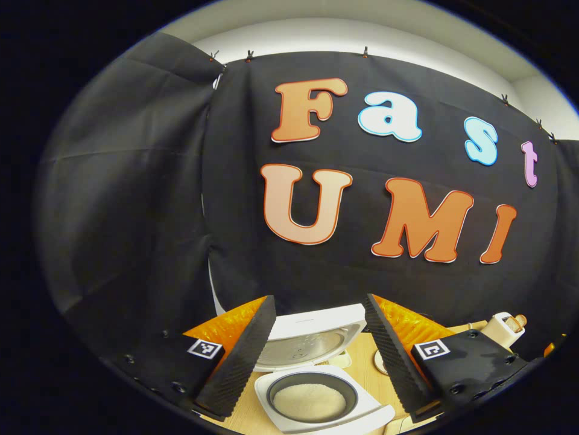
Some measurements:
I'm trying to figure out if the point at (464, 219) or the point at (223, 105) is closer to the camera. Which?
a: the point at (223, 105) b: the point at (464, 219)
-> b
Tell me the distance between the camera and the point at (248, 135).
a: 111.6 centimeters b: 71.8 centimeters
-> b
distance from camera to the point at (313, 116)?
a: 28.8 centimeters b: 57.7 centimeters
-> b
